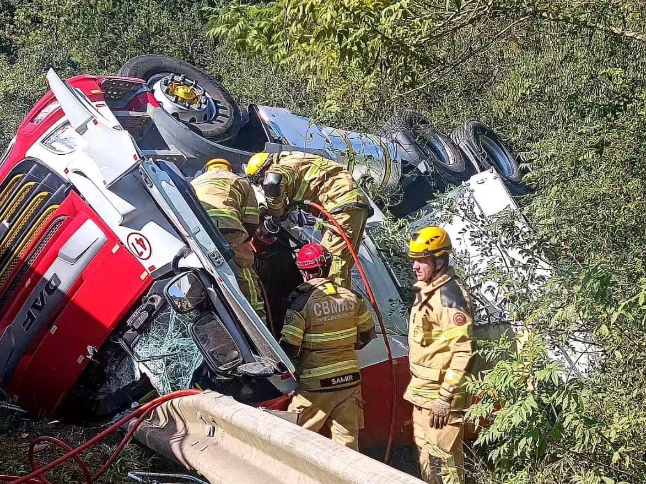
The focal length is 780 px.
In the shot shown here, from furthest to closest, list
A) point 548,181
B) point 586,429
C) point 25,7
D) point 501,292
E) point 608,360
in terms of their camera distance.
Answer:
1. point 25,7
2. point 548,181
3. point 501,292
4. point 608,360
5. point 586,429

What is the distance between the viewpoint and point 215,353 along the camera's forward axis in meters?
4.29

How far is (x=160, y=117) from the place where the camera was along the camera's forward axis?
5.45 metres

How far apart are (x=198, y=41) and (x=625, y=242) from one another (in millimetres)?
8739

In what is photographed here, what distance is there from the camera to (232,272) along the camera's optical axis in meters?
4.22

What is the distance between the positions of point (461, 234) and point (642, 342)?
194cm

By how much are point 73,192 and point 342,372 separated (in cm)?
196

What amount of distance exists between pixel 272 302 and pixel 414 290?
965 mm

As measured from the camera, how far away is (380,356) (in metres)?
4.92

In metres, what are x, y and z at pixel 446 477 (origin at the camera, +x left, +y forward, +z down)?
(-0.68, 4.28, 1.30)

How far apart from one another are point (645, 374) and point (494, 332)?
1.49m

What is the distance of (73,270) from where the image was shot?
15.3 ft

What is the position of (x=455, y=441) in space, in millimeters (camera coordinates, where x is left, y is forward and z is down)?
(-740, 4363, 1122)

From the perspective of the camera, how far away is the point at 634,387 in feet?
11.2

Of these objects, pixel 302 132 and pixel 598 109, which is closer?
pixel 598 109

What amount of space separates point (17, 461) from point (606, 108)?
413cm

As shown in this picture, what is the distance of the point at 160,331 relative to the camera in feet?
14.5

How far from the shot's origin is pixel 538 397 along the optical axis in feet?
10.5

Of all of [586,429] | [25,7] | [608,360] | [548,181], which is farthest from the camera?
[25,7]

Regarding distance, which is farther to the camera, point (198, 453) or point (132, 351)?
point (132, 351)

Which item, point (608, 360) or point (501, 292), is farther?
point (501, 292)

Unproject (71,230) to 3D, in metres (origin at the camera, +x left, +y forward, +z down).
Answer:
(1.52, 4.71, -0.07)

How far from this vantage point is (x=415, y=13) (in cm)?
507
